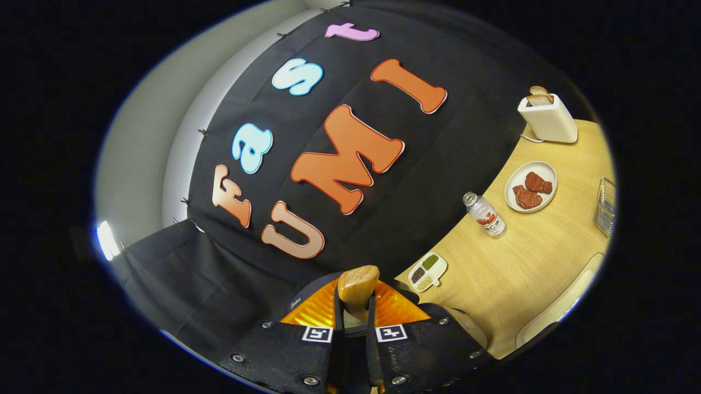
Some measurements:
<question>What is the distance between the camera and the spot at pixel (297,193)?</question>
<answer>67.0 centimeters.</answer>
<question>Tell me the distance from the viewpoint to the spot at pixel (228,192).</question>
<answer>71.4 centimeters.</answer>
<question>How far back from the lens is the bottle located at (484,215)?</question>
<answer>35.1 centimeters.</answer>
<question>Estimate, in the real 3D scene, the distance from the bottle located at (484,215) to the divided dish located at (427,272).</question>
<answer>32.6 centimeters.</answer>
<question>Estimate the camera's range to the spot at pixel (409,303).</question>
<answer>9.1 centimeters.</answer>
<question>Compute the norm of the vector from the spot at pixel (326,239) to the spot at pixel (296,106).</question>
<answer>62.9 centimeters.</answer>
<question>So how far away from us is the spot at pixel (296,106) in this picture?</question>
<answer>54.8 centimeters.</answer>
